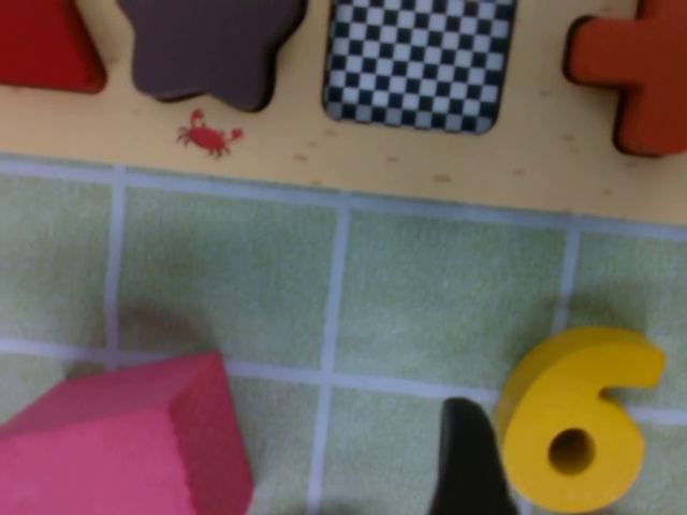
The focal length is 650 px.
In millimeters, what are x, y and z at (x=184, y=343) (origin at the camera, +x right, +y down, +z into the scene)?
(-35, 18, 153)

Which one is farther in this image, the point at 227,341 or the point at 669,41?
the point at 227,341

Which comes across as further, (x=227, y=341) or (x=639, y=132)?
(x=227, y=341)

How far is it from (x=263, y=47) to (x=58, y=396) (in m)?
0.085

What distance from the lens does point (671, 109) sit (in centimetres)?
12.2

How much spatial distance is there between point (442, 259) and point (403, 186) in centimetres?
2.2

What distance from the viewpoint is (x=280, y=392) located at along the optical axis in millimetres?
155

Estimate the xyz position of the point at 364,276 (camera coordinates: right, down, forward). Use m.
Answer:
(0.007, 0.002, 0.150)

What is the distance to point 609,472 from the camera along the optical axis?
0.452 ft

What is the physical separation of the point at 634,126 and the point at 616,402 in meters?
0.057

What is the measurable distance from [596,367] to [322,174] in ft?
0.227

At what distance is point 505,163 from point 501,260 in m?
0.024

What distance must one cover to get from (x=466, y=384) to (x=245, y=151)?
7.5 centimetres

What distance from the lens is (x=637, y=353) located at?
0.435 ft

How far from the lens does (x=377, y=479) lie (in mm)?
159

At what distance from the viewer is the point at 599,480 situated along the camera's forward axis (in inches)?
5.44

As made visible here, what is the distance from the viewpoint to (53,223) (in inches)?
5.84

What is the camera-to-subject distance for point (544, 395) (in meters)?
0.135

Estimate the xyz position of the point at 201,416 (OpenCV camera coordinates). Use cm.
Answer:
(-2.7, 3.1, 13.2)

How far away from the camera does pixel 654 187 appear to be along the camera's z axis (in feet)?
0.443
